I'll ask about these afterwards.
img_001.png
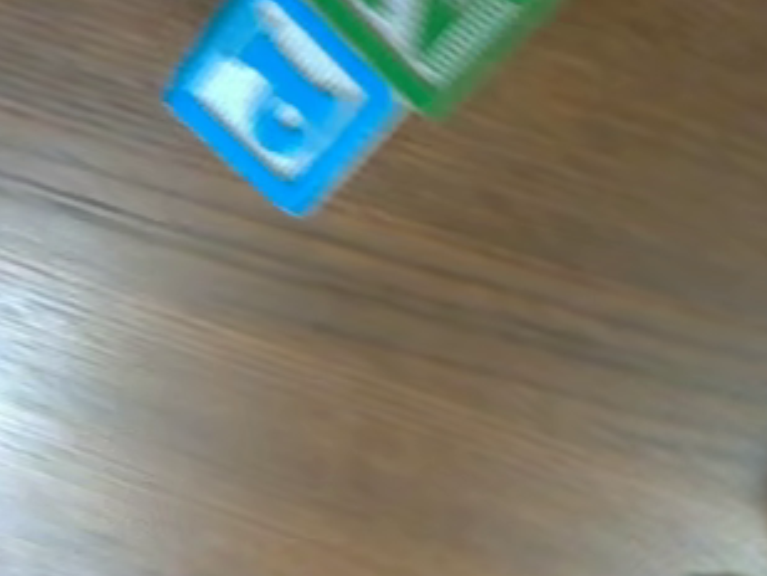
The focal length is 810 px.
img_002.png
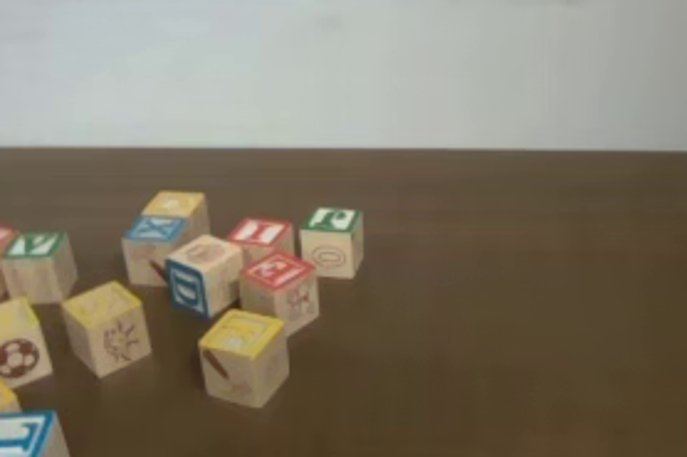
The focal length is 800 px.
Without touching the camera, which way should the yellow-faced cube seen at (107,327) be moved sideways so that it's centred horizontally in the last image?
right
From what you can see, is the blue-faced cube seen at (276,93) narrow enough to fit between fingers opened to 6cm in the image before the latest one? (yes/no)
yes
